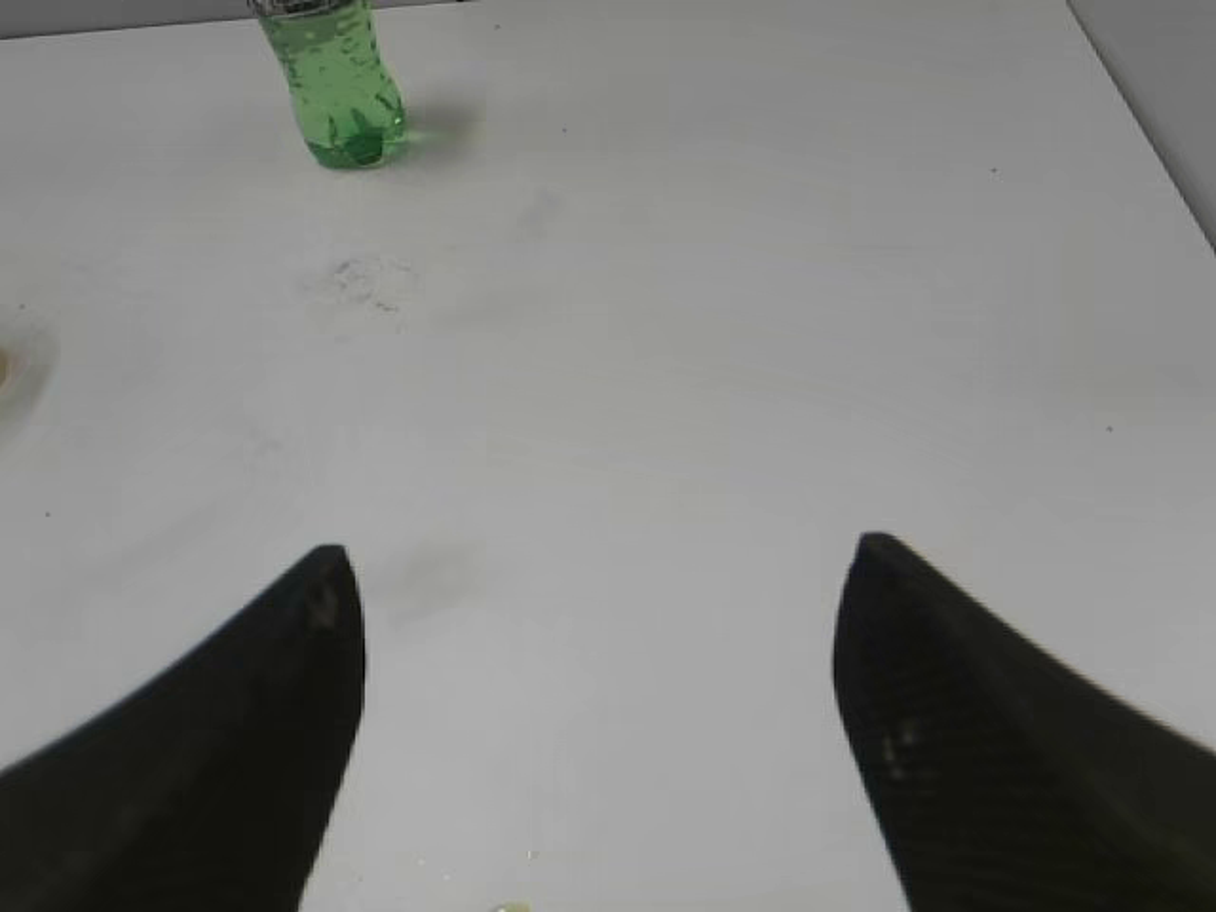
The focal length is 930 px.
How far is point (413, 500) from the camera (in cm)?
40.3
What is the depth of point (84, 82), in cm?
60.4
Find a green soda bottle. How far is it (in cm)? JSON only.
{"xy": [348, 105], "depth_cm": 51.0}
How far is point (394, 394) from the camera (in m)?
0.438
